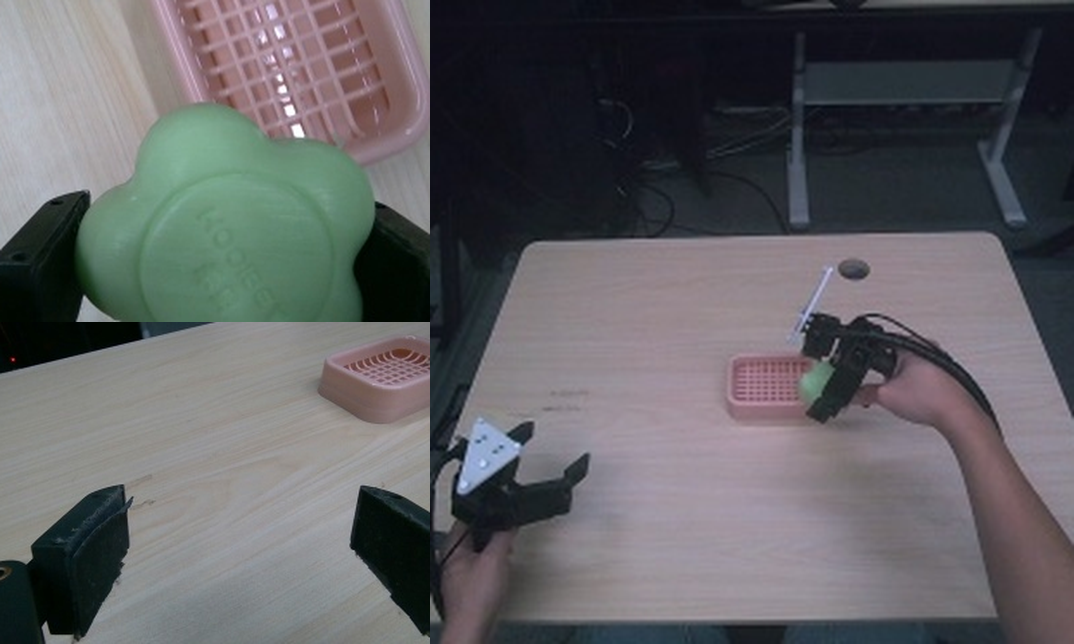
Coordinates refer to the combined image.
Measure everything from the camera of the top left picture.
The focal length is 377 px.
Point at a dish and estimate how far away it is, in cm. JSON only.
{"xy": [292, 59], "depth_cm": 15.5}
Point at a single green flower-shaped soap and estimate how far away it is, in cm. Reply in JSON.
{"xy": [223, 255], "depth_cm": 7.0}
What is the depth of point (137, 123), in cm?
17.2
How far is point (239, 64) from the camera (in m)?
0.15
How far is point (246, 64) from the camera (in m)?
0.15
